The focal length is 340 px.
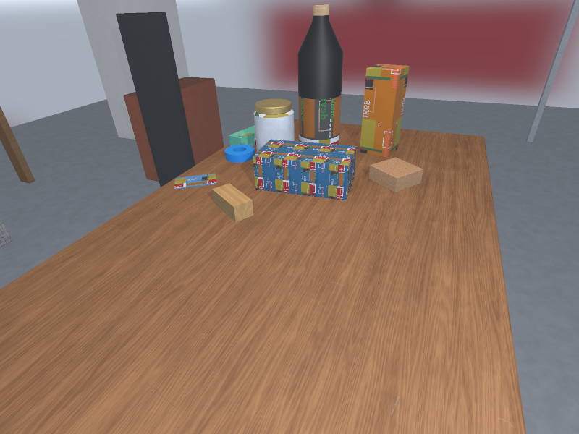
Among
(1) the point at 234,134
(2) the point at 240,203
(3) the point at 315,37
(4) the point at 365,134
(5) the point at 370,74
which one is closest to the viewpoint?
(2) the point at 240,203

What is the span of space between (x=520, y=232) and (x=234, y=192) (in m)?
2.018

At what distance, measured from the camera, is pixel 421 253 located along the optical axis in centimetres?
50.3

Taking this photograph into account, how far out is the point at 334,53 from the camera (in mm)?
635

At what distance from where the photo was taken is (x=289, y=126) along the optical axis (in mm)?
740

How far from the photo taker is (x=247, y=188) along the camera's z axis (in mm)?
698

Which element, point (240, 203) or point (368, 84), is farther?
point (368, 84)

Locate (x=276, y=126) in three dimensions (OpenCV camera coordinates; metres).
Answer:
(-0.027, -0.189, 0.724)

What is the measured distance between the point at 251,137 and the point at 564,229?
208.3 centimetres

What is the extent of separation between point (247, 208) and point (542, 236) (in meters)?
2.066

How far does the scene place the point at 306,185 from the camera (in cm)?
65.1

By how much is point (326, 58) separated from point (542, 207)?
2.264 m

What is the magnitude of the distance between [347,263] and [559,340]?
55.62 inches

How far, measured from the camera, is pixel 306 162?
2.055ft

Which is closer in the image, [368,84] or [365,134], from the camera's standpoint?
[368,84]

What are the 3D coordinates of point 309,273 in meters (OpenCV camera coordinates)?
(0.027, 0.078, 0.474)

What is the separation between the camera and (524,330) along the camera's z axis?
143.0cm

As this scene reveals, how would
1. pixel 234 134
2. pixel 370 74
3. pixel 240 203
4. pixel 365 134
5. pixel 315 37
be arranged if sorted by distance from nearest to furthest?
pixel 240 203, pixel 315 37, pixel 370 74, pixel 365 134, pixel 234 134

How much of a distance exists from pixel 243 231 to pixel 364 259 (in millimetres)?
201

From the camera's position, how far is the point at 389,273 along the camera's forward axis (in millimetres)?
468

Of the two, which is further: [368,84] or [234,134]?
[234,134]

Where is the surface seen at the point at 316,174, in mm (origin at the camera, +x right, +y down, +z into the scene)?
(50, -78, 633)

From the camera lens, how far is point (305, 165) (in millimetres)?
630
